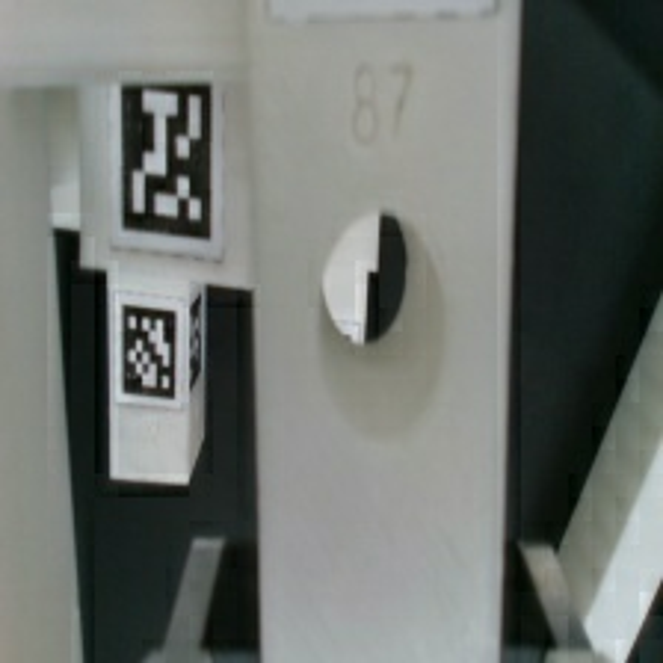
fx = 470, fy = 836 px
In the depth comparison of the spot at pixel (217, 495) and the spot at pixel (128, 306), the closer one is the spot at pixel (128, 306).
Of the spot at pixel (584, 54) and the spot at pixel (229, 534), the one with the larger depth is the spot at pixel (229, 534).
As far as I can tell, the spot at pixel (593, 401) is 21 cm from the camera.
The spot at pixel (587, 528) sits 20 cm from the camera.
The distance between the camera and the spot at pixel (371, 300) comes out to 21 cm.
